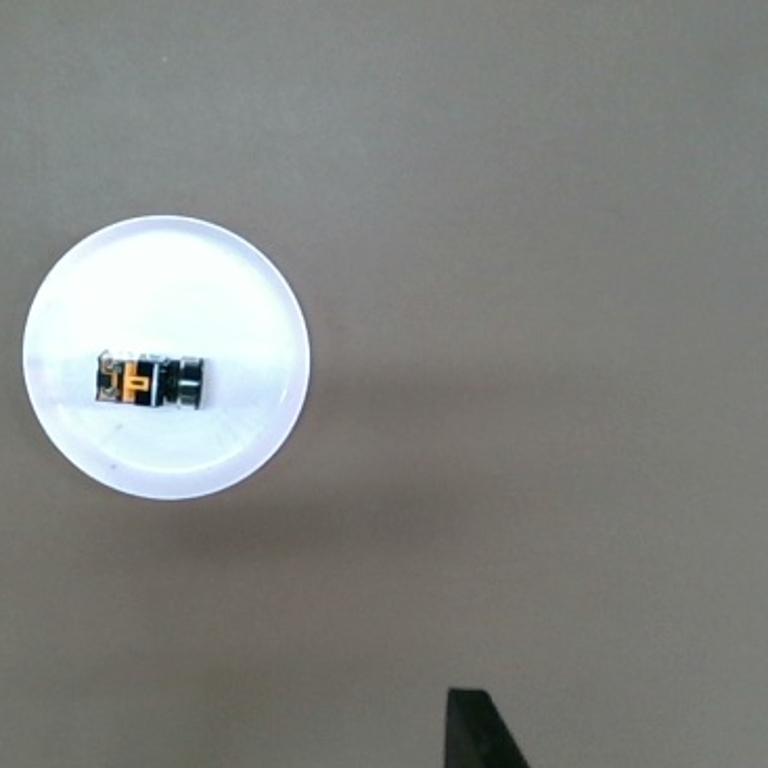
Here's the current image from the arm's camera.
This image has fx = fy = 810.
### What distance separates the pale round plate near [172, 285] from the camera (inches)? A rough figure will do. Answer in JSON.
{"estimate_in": 21}

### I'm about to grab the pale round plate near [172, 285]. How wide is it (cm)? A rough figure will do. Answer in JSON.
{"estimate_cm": 19}

